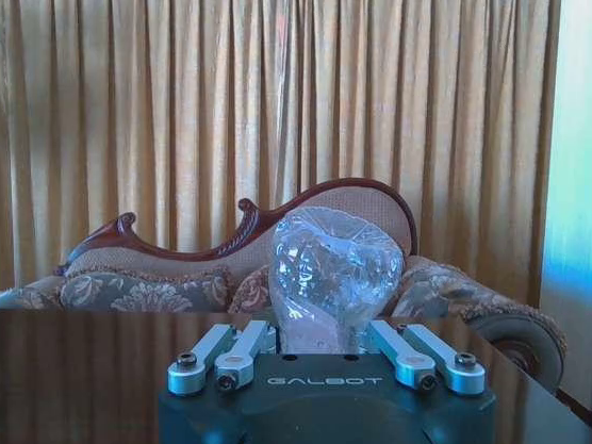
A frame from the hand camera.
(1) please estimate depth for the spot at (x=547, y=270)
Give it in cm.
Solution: I'd say 213.0 centimetres.
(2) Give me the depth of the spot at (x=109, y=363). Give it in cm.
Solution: The depth is 56.7 centimetres.
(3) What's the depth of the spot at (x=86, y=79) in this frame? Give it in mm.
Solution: Looks like 2387 millimetres.
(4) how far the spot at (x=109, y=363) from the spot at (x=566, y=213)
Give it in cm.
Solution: They're about 211.5 centimetres apart.
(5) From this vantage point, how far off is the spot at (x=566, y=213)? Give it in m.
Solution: 1.989 metres, roughly.
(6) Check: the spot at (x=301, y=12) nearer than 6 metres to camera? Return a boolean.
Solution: True
